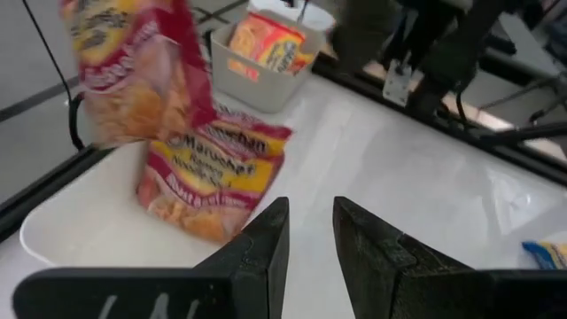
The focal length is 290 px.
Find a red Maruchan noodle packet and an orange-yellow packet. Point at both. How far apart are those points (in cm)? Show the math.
Red Maruchan noodle packet: pixel (211, 169), depth ~ 25.0 cm
Orange-yellow packet: pixel (264, 41), depth ~ 45.4 cm
Gap across the image ~ 20.1 cm
Depth gap = 45.4 - 25.0 = 20.4 cm
Distance = sqrt(gap across the image**2 + depth gap**2) = sqrt(20.1**2 + 20.4**2) = 28.6 cm
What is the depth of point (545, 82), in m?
0.783
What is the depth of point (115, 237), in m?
0.273
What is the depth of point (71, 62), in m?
1.631
